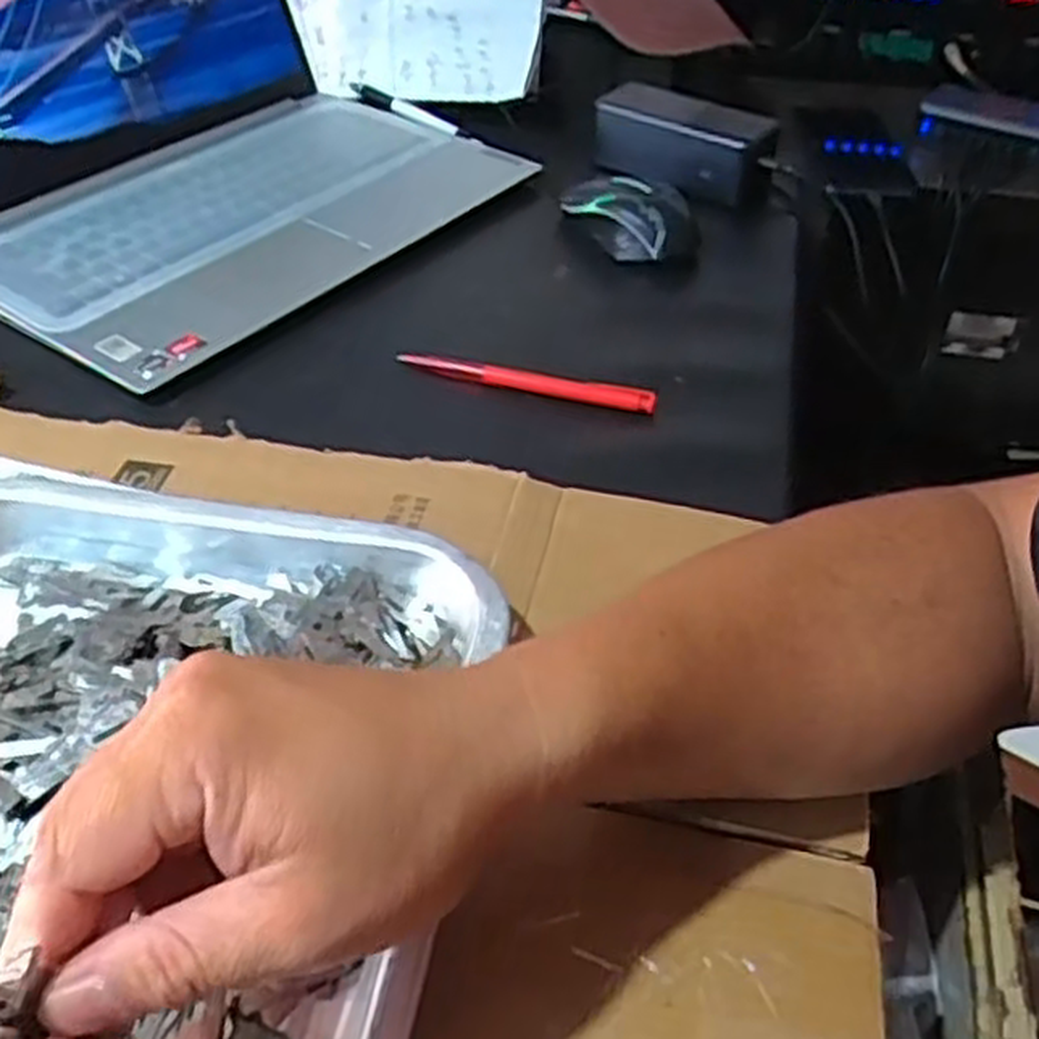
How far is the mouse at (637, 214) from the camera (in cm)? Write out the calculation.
Edge pixels: (563, 214), (692, 215)
Real span across the view ≈ 8.4 cm
Apparent span = √((692 − 563)² + (215 − 214)²) = 129 px
Focal length ≈ 1010 px
Distance from the camera = focal length × real span / apparent span = 1010 × 8.4 / 129 = 65.8 cm
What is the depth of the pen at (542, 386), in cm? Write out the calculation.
Edge pixels: (396, 356), (656, 404)
Real span across the view ≈ 14.4 cm
Apparent span = √((656 − 396)² + (404 − 356)²) = 264 px
Distance from the camera = focal length × real span / apparent span = 1010 × 14.4 / 264 = 55.1 cm
